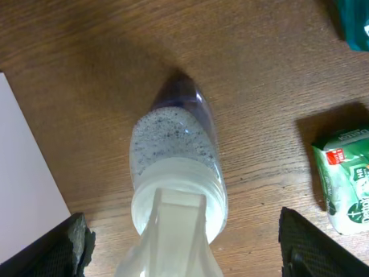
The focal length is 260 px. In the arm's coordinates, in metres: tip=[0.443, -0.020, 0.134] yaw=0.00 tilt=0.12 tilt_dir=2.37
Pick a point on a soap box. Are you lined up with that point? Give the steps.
Soap box: pixel (360, 176)
Going straight down, the gripper lands at: (187, 117)
Offset right in the image ≈ 0.134 m
Offset up in the image ≈ -0.033 m
Image right, in the arm's axes = (cos(yaw), sin(yaw)) = (cos(0.00), sin(0.00)) = (1.000, 0.000)
Image up, in the arm's axes = (-sin(yaw), cos(yaw)) = (0.000, 1.000)
Move = offset right · image right + offset up · image up = 0.134 · (1.000, 0.000) + (-0.033) · (0.000, 1.000) = (0.134, -0.033) m
New position = tip + move = (0.443, -0.020) + (0.134, -0.033) = (0.577, -0.053) m
Length of the move = √(0.134² + (-0.033)²) = 0.138 m
Lined up (within 0.02 m)? 0.138 ≥ 0.02, so no
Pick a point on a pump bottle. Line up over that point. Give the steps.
Pump bottle: pixel (175, 148)
Going straight down, the gripper lands at: (187, 117)
Offset right in the image ≈ -0.002 m
Offset up in the image ≈ 0.017 m, ignoring height (the point only appears below the landing spot because of the viewpoint)
Image right, in the arm's axes = (cos(yaw), sin(yaw)) = (cos(0.00), sin(0.00)) = (1.000, 0.000)
Image up, in the arm's axes = (-sin(yaw), cos(yaw)) = (0.000, 1.000)
Move = offset right · image right + offset up · image up = -0.002 · (1.000, 0.000) + 0.017 · (0.000, 1.000) = (-0.002, 0.017) m
New position = tip + move = (0.443, -0.020) + (-0.002, 0.017) = (0.441, -0.003) m
Length of the move = √((-0.002)² + 0.017²) = 0.017 m
Already lined up (within 0.02 m)? 0.017 < 0.02, so yes
